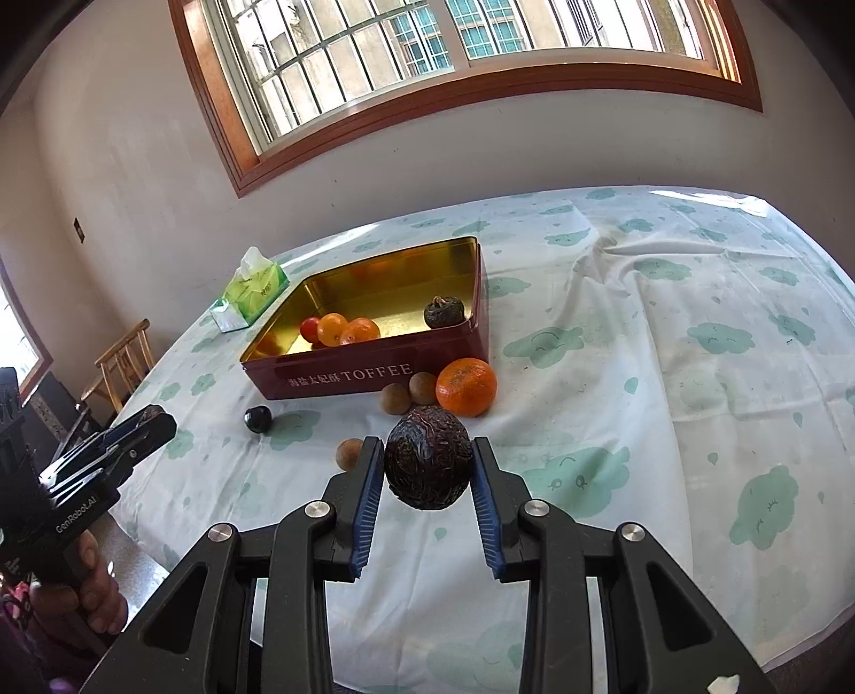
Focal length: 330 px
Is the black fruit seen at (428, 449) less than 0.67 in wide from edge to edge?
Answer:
No
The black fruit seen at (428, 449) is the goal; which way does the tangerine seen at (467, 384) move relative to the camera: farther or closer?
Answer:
closer
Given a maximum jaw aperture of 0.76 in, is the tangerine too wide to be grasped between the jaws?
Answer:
Yes
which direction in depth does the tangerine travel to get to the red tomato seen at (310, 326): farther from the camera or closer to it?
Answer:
farther
